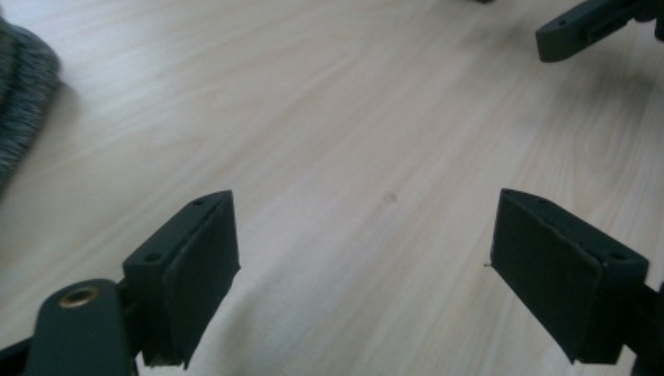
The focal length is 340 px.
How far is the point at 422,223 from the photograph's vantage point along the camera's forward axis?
153 millimetres

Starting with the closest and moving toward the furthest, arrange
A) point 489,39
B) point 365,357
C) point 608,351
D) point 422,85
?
point 608,351, point 365,357, point 422,85, point 489,39

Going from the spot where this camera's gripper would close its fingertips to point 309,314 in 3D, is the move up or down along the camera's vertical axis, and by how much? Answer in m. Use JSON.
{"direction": "down", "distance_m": 0.038}

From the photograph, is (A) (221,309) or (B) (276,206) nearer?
(A) (221,309)

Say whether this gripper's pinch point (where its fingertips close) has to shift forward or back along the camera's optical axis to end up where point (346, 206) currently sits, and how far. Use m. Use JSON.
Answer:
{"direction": "forward", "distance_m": 0.039}

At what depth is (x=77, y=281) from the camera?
11.8cm

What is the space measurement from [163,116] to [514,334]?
0.183m

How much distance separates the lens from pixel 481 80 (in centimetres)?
22.8

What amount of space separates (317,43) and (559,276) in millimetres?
200

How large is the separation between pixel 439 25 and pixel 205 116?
0.645ft

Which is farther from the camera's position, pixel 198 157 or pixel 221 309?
pixel 198 157

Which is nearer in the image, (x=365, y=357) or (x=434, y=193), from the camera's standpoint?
(x=365, y=357)

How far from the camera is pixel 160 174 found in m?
0.148

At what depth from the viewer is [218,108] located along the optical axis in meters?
0.176

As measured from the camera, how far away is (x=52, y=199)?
0.439ft

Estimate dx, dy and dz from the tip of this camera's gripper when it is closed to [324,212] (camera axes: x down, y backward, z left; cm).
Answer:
(0.3, -3.5, 1.3)

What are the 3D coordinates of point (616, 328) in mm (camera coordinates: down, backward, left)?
(27, -64, -54)

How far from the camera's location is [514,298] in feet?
0.452

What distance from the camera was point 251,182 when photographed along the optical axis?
152 millimetres

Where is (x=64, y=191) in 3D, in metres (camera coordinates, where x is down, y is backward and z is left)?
(0.001, -0.136, 0.108)

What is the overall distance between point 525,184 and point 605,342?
0.126m

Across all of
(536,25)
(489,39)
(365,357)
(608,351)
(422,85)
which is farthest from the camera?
(536,25)

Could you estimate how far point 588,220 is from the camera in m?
0.170

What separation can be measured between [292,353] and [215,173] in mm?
83

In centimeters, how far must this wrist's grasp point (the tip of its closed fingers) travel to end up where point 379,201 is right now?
4.5

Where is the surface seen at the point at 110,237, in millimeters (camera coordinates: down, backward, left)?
(19, -128, 84)

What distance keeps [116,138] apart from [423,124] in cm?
15.6
